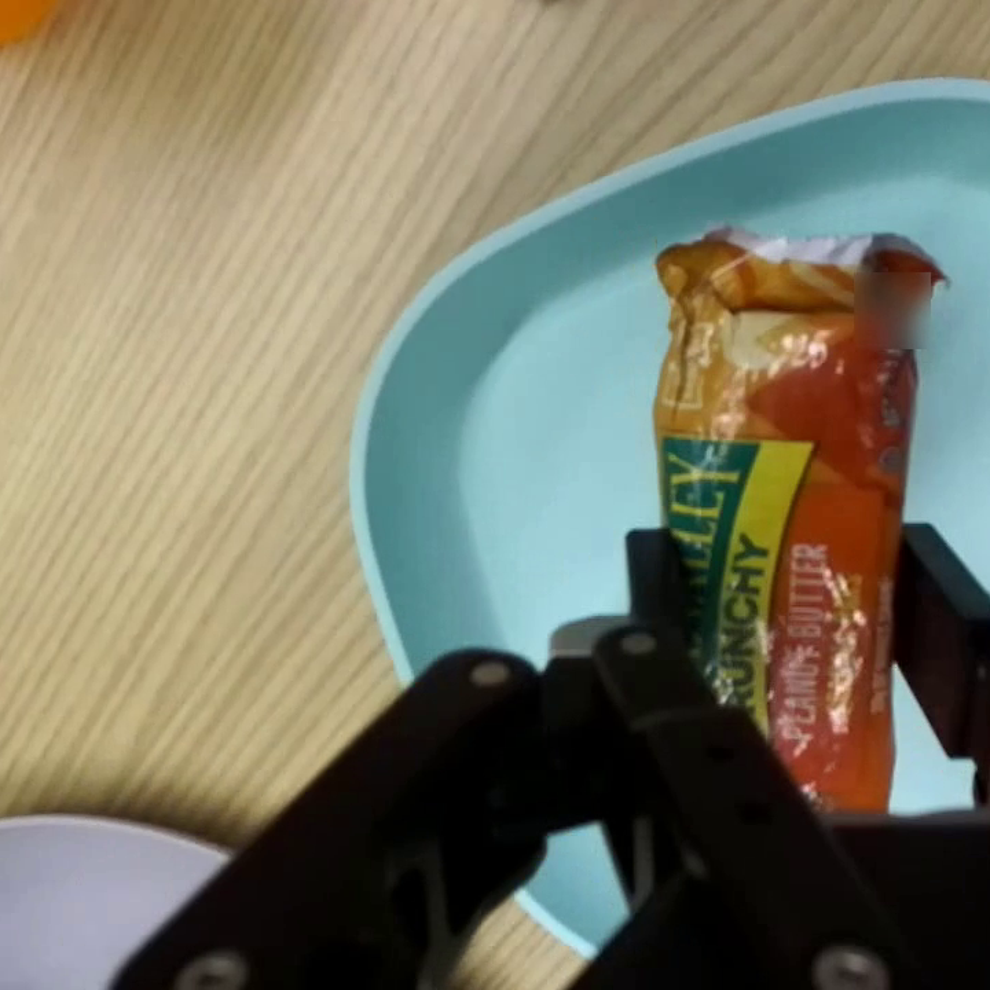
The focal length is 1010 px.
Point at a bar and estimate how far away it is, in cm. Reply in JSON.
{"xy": [799, 398], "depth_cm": 15.4}
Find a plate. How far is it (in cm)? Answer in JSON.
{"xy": [557, 469], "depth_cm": 24.4}
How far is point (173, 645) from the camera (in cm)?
27.6
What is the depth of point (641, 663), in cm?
12.2
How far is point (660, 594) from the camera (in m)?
0.14
